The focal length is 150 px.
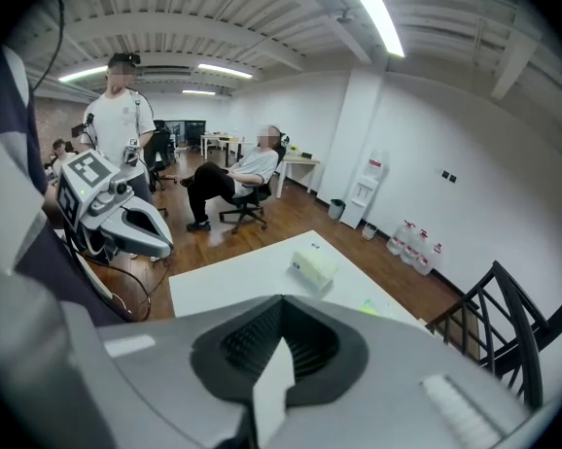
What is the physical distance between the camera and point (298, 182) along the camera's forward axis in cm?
355.0

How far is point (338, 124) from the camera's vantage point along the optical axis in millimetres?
2136

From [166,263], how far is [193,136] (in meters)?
7.002

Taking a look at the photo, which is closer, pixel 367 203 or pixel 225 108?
pixel 367 203

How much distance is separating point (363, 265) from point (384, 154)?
1566 mm

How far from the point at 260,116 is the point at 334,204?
3.666 metres

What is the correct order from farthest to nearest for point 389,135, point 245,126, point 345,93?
point 245,126, point 345,93, point 389,135

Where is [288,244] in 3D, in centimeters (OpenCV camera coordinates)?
(2.9, 8.1, 59.5)

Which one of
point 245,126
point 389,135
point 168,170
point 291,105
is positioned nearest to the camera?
point 389,135

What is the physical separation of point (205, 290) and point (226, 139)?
4.477 metres

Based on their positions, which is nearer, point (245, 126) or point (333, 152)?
point (333, 152)

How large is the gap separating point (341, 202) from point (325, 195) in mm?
423

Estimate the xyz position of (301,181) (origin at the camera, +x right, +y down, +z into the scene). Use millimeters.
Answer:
(502, -1050, 3462)

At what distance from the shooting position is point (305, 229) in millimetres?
2114

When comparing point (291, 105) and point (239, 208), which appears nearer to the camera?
point (239, 208)

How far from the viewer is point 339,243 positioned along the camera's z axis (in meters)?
1.970

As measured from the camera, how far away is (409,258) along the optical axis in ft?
5.714

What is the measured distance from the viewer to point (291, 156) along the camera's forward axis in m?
2.683

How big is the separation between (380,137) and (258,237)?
7.876ft

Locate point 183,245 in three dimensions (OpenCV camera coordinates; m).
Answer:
(-1.094, 0.233, 1.476)

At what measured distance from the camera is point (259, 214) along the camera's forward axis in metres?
2.247

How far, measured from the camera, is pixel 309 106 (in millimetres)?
2632

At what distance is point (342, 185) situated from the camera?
2.463m
